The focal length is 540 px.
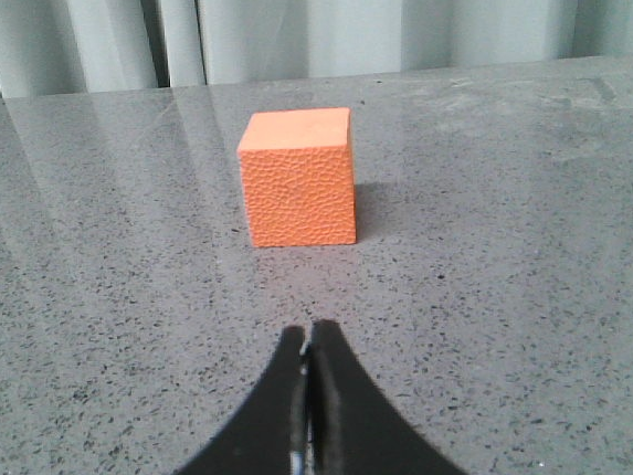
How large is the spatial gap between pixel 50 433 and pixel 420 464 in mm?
182

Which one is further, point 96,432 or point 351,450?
point 96,432

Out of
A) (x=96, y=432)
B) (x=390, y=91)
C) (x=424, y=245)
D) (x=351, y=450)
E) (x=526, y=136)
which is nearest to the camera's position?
(x=351, y=450)

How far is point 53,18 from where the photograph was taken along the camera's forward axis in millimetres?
638

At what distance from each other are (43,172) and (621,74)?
1.781 ft

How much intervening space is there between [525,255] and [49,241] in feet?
0.901

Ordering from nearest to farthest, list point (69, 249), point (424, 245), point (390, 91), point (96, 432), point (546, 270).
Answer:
point (96, 432)
point (546, 270)
point (424, 245)
point (69, 249)
point (390, 91)

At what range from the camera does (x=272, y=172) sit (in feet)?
0.927

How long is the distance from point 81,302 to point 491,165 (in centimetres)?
27.7

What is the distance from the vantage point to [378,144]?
43.4cm

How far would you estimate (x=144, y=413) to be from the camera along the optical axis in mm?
209

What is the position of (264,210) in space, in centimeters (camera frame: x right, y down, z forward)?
(-2.8, -1.5, 29.5)

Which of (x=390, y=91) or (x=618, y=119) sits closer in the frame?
(x=618, y=119)

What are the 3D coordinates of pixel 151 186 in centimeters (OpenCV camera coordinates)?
(-12.0, -3.8, 39.5)

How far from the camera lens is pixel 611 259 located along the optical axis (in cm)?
27.4

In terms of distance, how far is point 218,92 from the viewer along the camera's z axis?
0.606 metres

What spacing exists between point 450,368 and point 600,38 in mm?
556

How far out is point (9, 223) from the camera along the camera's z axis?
1.174 ft

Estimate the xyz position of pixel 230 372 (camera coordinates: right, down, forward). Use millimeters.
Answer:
(-35, 55, 224)

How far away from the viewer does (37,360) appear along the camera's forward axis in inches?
9.41

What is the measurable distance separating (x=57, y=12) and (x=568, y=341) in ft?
2.135

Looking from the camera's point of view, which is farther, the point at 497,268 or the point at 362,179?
the point at 362,179

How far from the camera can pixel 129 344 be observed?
24.4 cm
